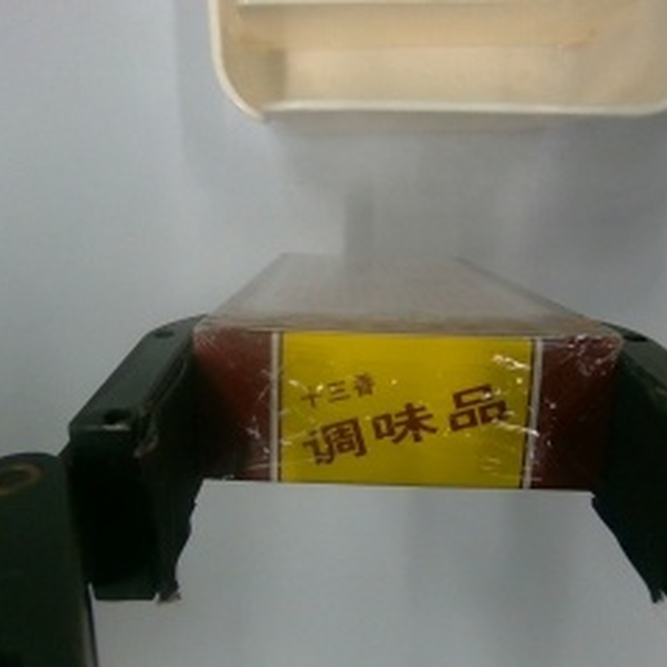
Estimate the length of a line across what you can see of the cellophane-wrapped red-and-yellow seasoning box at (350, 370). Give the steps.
Real span: about 5.4 cm
Edge pixels: (197, 366), (608, 378)
Apparent span = sqrt((608 - 197)^2 + (378 - 366)^2) = 411 px
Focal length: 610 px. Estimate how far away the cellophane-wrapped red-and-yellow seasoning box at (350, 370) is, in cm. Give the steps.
Distance = focal length * real span / apparent span = 610 * 5.4 / 411 = 8.0 cm
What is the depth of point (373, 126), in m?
0.249
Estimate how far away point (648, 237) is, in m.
0.254
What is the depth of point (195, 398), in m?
0.081
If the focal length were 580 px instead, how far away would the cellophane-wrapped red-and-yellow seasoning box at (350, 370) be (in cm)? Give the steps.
Distance = focal length * real span / apparent span = 580 * 5.4 / 411 = 7.6 cm
